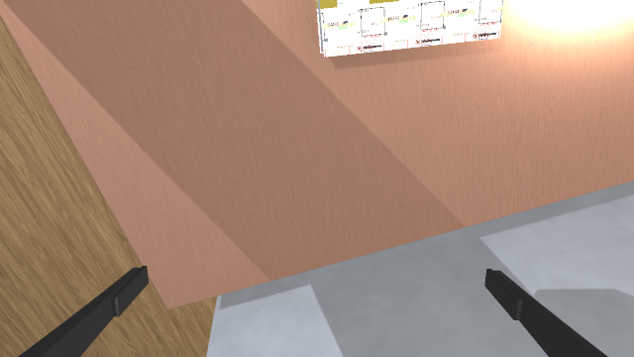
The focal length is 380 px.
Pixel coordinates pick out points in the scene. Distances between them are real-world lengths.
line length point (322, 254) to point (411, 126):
0.191 metres.
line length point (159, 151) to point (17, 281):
1.224 metres.
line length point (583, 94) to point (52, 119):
1.200 metres.
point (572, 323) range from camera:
0.490 metres.
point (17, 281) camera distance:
1.236 metres.
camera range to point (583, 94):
0.427 metres.
